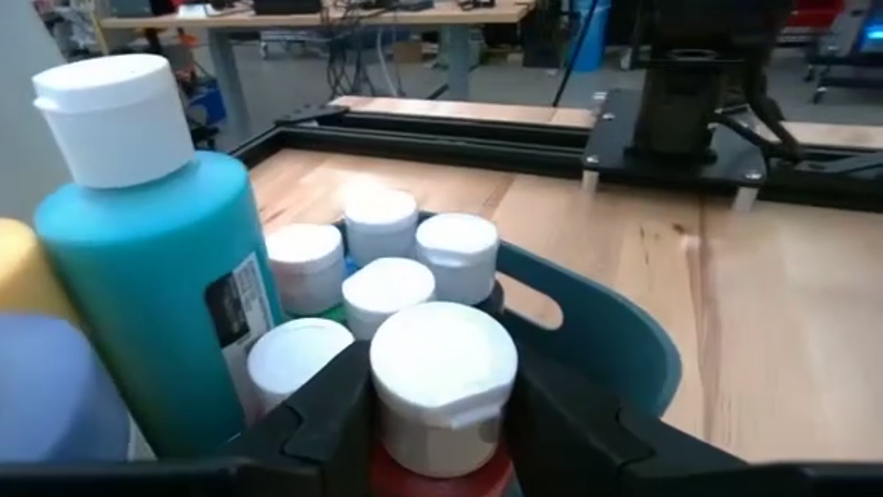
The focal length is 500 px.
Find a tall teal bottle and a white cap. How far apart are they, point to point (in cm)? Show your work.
Tall teal bottle: at (147, 229), depth ≈ 10.0 cm
White cap: at (108, 104), depth ≈ 9.7 cm
Gap in the image plane ≈ 2.5 cm
Depth gap = 10.0 - 9.7 = 0.3 cm
Straight-line distance = √(gap in the image plane² + depth gap²) = √(2.5² + 0.3²) = 2.5 cm
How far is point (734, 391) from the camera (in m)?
0.23
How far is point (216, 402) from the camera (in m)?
0.13
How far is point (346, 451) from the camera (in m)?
0.07
